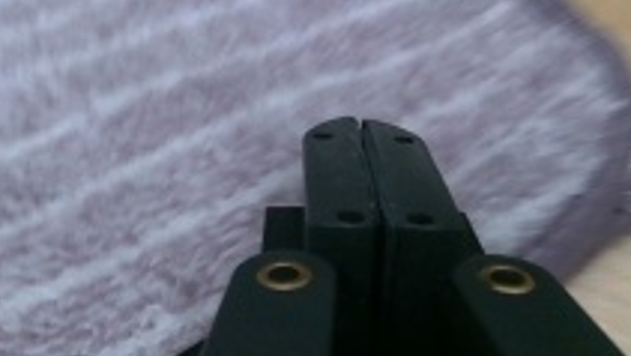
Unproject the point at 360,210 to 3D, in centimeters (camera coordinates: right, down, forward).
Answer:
(0.5, 0.4, 8.0)

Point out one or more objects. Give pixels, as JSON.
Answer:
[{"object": "cloth", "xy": [43, 154]}]

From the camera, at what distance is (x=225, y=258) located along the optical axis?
0.487 ft

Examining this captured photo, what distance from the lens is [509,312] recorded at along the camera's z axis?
0.215 ft

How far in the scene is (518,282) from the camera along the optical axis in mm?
71

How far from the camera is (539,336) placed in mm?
62

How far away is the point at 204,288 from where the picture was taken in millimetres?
146

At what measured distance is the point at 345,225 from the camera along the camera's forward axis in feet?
0.251

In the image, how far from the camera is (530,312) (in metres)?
0.066

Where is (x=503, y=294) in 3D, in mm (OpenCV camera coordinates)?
(20, 12, 68)

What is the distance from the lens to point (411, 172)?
0.293ft

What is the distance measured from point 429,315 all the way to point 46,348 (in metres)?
0.098
